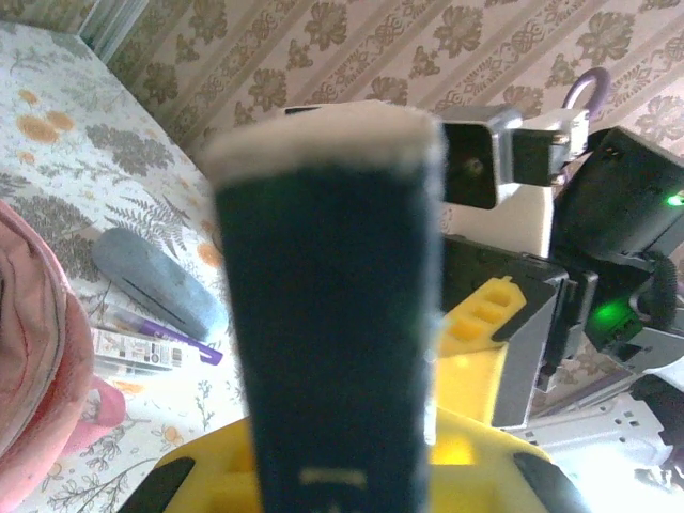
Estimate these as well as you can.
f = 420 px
Operator: Imagine arms parked at each side of the frame. Which arm, left or right, would need to stretch more to reach the grey-blue pencil case located at <156, 282>?
Robot: right
Operator: If the photo were rotated a quarter turn counterclockwise, would the grey-blue pencil case located at <156, 282> end up nearer the bottom or top?
Robot: bottom
